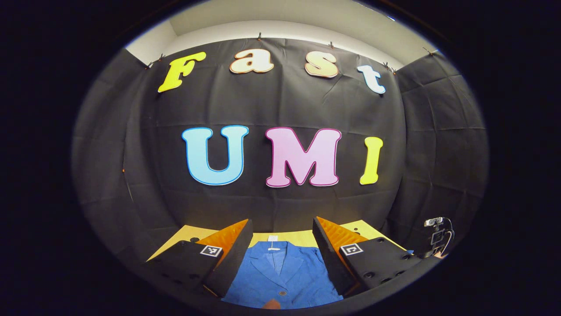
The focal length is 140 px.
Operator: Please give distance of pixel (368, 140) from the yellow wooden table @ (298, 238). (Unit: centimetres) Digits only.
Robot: 71.2
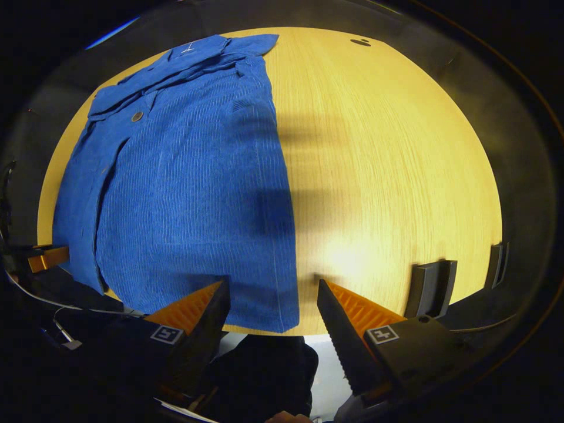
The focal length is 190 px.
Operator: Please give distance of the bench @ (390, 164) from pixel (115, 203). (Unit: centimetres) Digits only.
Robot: 27.9
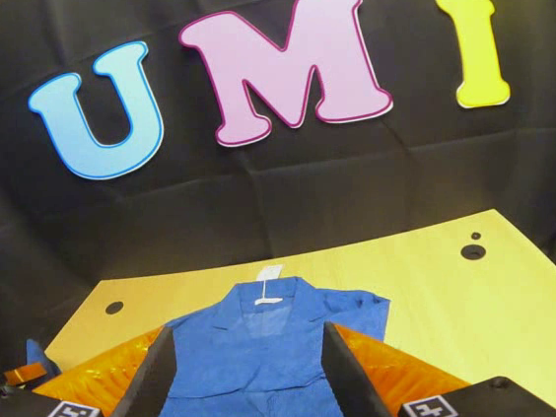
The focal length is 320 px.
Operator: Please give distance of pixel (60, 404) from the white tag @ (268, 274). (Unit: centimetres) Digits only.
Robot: 64.3
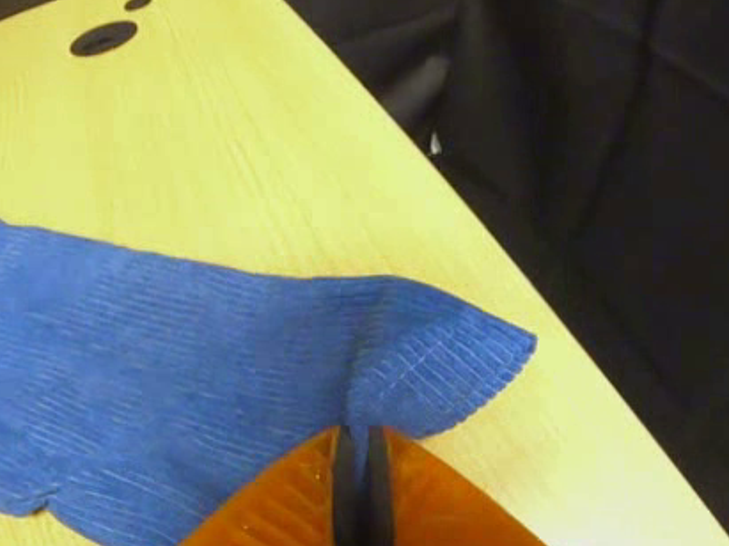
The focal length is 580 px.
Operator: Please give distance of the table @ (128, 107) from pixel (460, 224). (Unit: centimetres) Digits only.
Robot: 20.1
